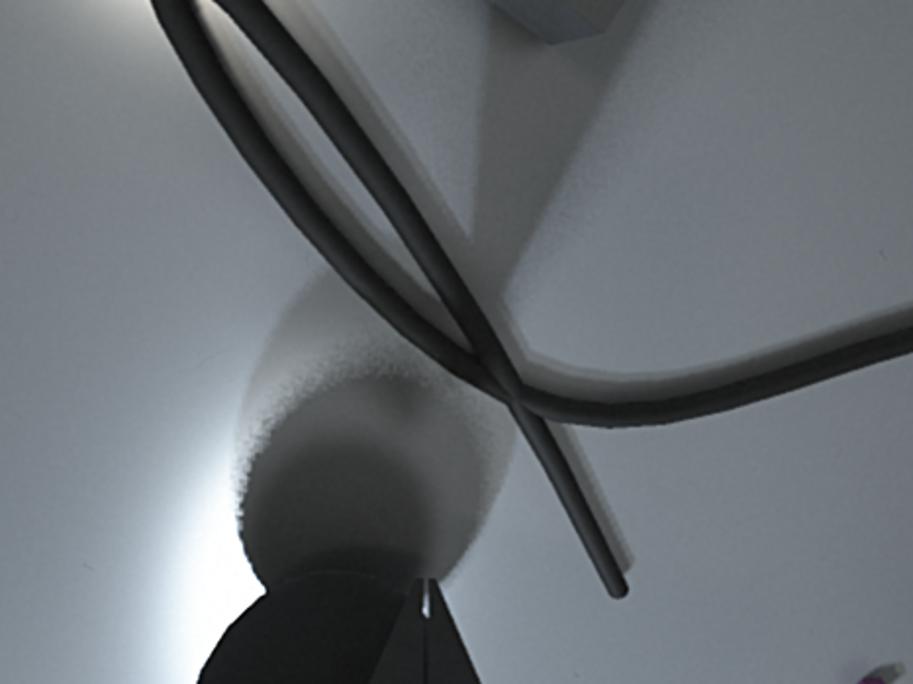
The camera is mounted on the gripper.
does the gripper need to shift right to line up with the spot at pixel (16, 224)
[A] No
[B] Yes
A
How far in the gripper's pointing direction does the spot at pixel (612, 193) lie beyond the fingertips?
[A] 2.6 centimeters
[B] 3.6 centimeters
B
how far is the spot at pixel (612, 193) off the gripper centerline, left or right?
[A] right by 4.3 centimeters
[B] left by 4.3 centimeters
A
